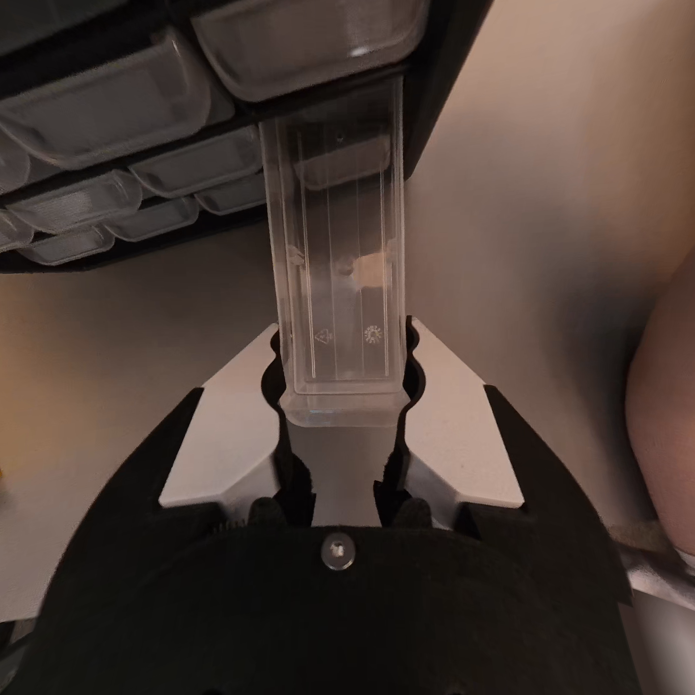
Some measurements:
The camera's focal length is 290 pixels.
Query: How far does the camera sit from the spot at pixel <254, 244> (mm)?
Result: 226
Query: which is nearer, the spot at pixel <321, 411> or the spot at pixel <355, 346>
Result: spot at pixel <321, 411>
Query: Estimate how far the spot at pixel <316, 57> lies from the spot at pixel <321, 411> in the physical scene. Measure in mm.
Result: 118
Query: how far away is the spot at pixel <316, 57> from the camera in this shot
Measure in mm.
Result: 76
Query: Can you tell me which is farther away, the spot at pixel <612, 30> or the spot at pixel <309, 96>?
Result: spot at pixel <612, 30>
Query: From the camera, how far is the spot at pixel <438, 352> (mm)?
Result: 107
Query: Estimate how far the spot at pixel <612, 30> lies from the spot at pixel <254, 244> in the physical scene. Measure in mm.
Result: 264
